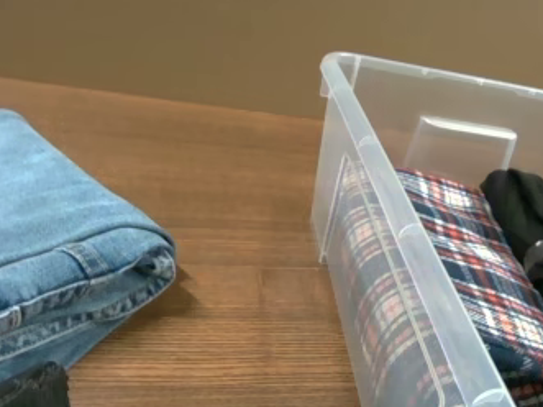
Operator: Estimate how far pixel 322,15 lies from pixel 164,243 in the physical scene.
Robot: Approx. 34.5 centimeters
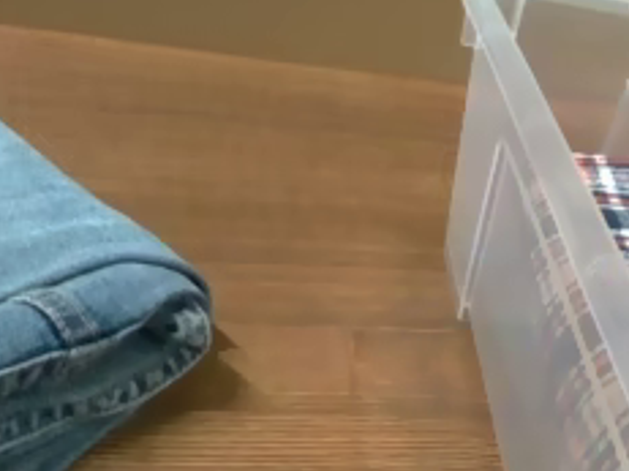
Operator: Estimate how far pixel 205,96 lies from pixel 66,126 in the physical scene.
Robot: Approx. 8.7 centimeters
